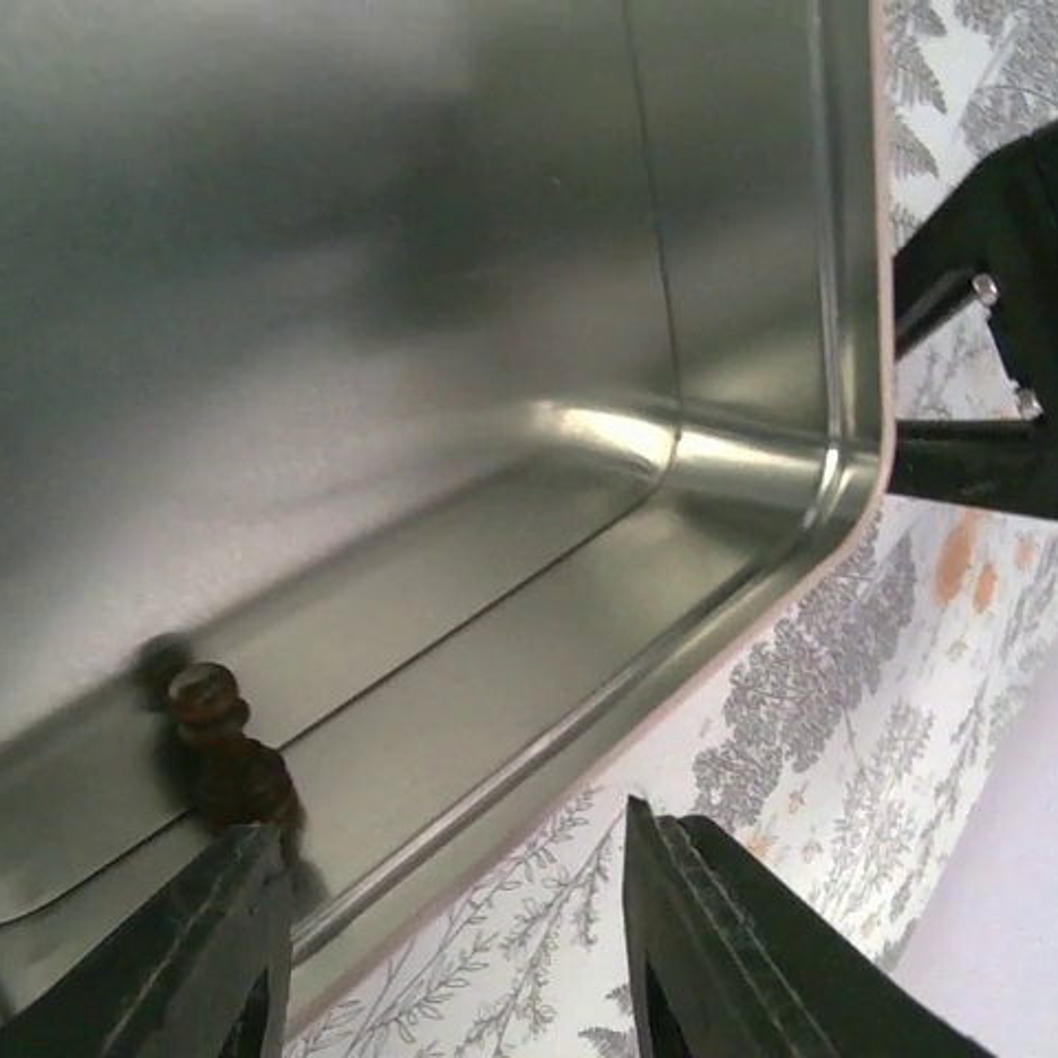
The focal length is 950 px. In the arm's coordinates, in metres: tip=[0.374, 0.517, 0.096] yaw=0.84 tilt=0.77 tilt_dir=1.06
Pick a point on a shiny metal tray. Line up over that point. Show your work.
Shiny metal tray: at (300, 331)
Where the gripper would land: (138, 646)
Offset right in the image ≈ 0.034 m
Offset up in the image ≈ 0.048 m
Image right, in the arm's axes = (cos(yaw), sin(yaw)) = (cos(0.84), sin(0.84)) = (0.667, 0.745)
Image up, in the arm's axes = (-sin(yaw), cos(yaw)) = (-0.745, 0.667)
Move = offset right * image right + offset up * image up = 0.034 * (0.667, 0.745) + 0.048 * (-0.745, 0.667) = (-0.013, 0.057) m
Target = tip + move = (0.374, 0.517) + (-0.013, 0.057) = (0.361, 0.574) m
Length of the move = sqrt((-0.013)^2 + 0.057^2) = 0.058 m
Lined up before moving (within 0.02 m)? 0.058 >= 0.02, so no
